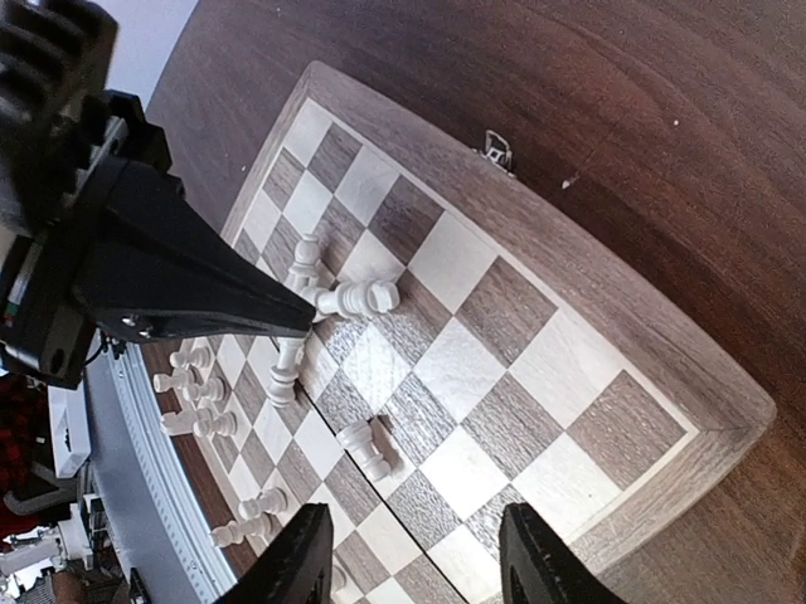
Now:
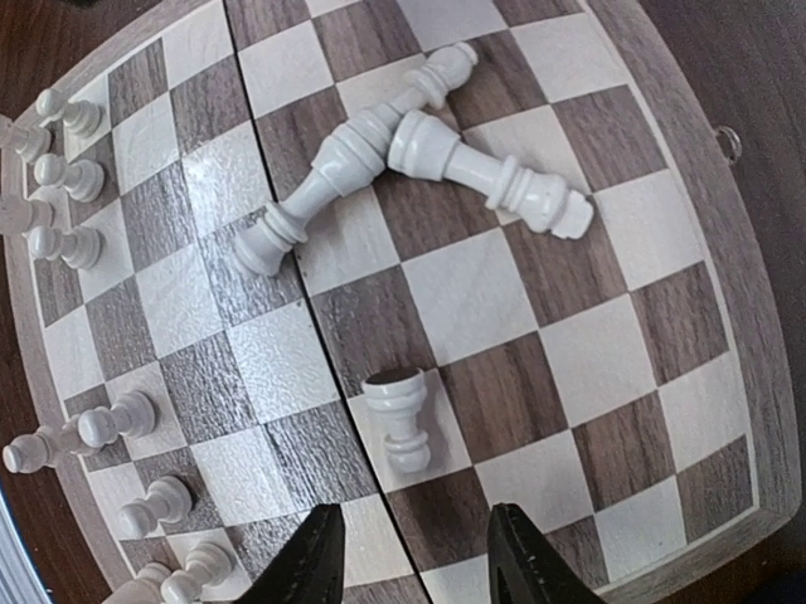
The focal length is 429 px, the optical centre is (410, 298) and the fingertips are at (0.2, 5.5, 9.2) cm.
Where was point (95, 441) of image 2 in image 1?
[246, 516]
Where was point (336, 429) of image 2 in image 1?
[352, 469]
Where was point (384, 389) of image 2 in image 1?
[342, 433]
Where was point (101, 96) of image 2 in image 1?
[204, 341]
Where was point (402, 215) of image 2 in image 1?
[330, 340]
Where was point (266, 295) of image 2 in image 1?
[300, 411]
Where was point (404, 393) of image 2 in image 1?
[352, 432]
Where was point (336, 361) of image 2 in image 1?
[335, 431]
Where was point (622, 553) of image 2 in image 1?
[556, 511]
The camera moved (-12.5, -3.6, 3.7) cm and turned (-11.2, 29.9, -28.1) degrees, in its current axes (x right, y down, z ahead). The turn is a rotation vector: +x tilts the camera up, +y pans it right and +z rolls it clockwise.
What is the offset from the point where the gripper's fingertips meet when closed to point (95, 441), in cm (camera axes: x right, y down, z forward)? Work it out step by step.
Match in image 1: (246, 516)
Lens distortion: large, but it mostly cancels out here
With the camera's turn undone = (246, 516) rotated by (11.2, -29.9, 28.1) degrees = (-201, 291)
Parallax in x = -201 - 95 = -296 px
Pixels from centre = -201 - 410 = -611 px
Depth = (focal length · move right - pixels from centre · move ahead) / parallax = (429 · (-12.5) - (-611) · 3.7) / (-296) = (-5362.5 - (-2260.7)) / (-296) = -3101.8 / (-296) = 10.5 cm
Right of the camera ≈ -10.0 cm
Down from the camera ≈ 4.5 cm
Offset = (right, down, depth) - fingertips = (-10.0, 4.5, 10.5) - (0.2, 5.5, 9.2) = (-10.2, -1.0, 1.3) cm
Between the fingers? no
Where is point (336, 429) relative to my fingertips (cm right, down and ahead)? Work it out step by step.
Match in image 1: (352, 469)
Lens distortion: small
With the camera's turn undone = (352, 469) rotated by (11.2, -29.9, 28.1) degrees = (21, 293)
Parallax in x = 21 - 336 = -315 px
Pixels from centre = 21 - 410 = -389 px
Depth = (focal length · move right - pixels from centre · move ahead) / parallax = (429 · (-12.5) - (-389) · 3.7) / (-315) = (-5362.5 - (-1439.3)) / (-315) = -3923.2 / (-315) = 12.5 cm
Right of the camera ≈ -2.2 cm
Down from the camera ≈ 4.0 cm
Offset = (right, down, depth) - fingertips = (-2.2, 4.0, 12.5) - (0.2, 5.5, 9.2) = (-2.4, -1.5, 3.3) cm
Between the fingers? no
